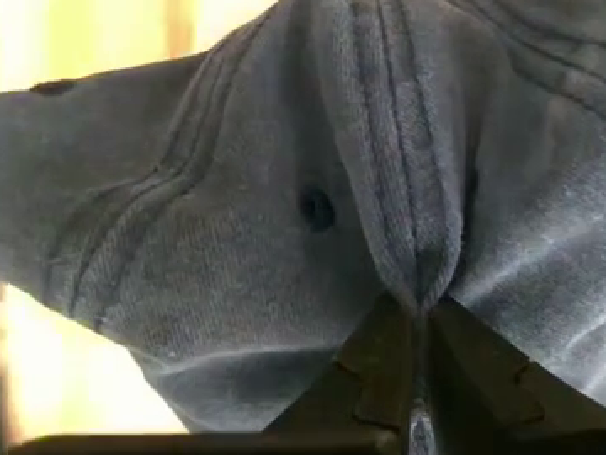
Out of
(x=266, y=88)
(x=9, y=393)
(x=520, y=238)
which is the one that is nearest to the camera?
(x=520, y=238)

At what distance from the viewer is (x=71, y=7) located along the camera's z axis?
0.821ft

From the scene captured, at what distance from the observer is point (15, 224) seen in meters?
0.129

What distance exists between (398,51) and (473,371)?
0.071 m

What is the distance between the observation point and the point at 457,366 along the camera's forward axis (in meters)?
0.071

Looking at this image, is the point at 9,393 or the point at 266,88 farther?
the point at 9,393

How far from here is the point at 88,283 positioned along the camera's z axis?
4.71 inches

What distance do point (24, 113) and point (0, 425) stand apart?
0.263 m

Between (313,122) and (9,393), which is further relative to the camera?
(9,393)

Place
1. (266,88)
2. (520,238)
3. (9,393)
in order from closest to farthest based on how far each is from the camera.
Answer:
(520,238)
(266,88)
(9,393)

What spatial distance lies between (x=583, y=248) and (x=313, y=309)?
0.184 feet

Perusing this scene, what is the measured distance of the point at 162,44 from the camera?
0.799ft

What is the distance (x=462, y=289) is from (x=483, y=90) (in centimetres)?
4.4

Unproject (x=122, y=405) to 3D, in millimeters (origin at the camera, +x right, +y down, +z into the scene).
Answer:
(-96, 96, 306)

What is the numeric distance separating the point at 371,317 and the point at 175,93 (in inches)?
3.07

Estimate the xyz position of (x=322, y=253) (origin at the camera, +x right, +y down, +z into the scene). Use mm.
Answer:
(4, 5, 116)

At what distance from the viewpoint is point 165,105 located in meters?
0.135

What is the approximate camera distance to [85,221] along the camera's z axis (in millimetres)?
123

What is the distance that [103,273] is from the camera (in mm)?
119

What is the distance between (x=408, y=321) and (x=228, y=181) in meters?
0.052

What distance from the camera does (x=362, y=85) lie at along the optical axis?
0.111 meters

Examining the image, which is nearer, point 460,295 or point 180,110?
point 460,295

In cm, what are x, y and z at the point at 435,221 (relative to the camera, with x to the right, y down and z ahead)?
(2.6, -0.1, 10.2)
